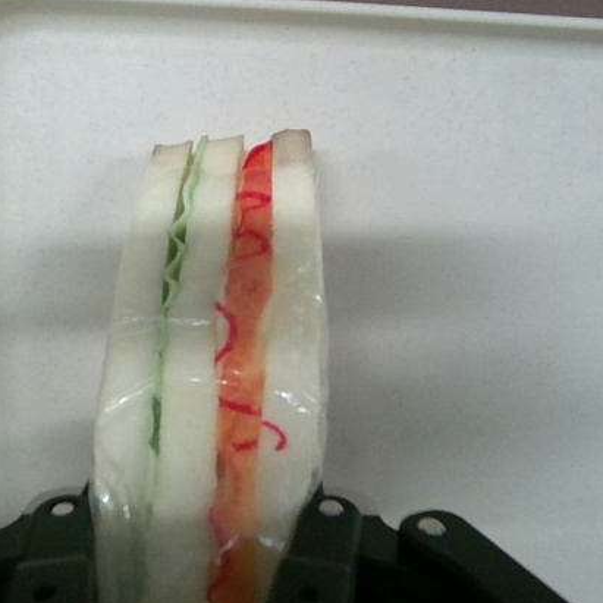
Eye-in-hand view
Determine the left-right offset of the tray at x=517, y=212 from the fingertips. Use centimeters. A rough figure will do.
10 cm to the right.

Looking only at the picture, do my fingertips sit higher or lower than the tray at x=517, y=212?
The fingertips are lower in the picture.

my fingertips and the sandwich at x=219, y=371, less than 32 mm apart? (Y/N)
N

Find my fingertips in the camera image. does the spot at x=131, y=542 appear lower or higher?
In the camera image, the spot at x=131, y=542 appears lower than the fingertips.

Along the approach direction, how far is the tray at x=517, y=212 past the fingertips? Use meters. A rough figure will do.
Roughly 0.05 m ahead of the tips.

